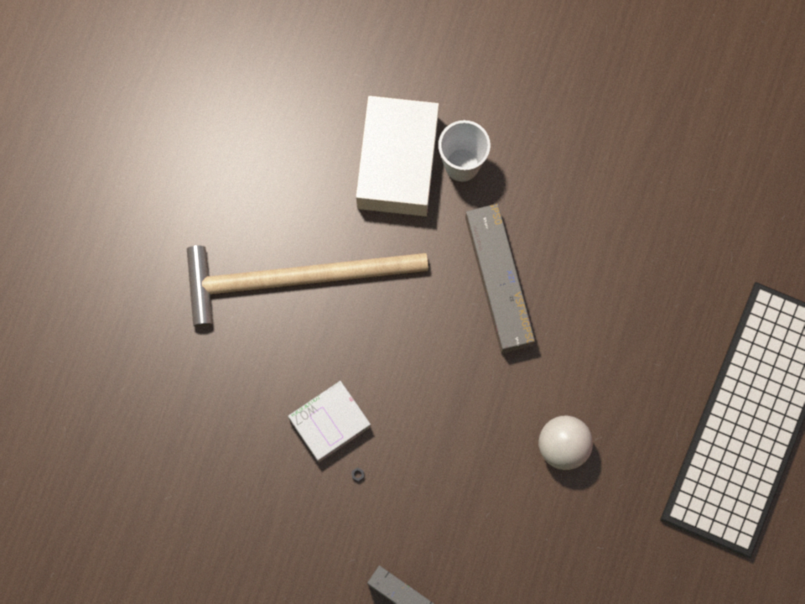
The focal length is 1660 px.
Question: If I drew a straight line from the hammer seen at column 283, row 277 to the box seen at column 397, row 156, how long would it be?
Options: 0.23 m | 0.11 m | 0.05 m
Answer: 0.23 m

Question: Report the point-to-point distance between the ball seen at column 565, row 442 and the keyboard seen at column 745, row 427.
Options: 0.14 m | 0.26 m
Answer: 0.26 m

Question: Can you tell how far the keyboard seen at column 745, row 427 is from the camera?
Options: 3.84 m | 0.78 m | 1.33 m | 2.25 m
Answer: 2.25 m

